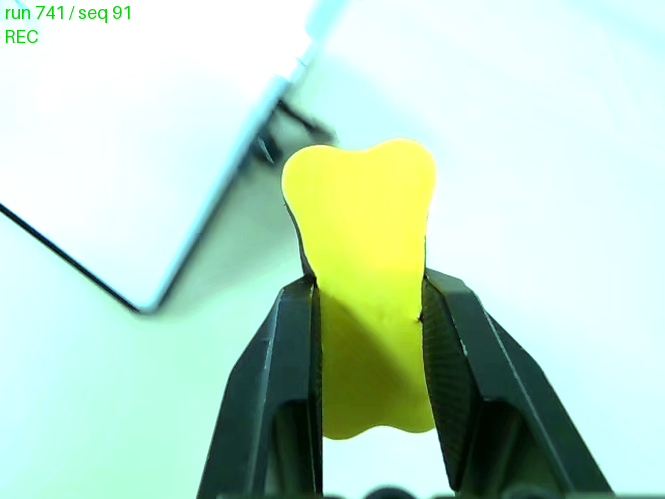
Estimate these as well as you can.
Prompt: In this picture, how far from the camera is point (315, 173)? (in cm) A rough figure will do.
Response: 9 cm.

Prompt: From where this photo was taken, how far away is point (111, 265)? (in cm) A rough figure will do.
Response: 22 cm.

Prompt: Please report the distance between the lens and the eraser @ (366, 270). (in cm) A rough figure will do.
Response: 9 cm.

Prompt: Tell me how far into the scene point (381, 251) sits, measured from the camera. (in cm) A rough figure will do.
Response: 9 cm.

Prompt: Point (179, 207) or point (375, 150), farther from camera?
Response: Point (179, 207).

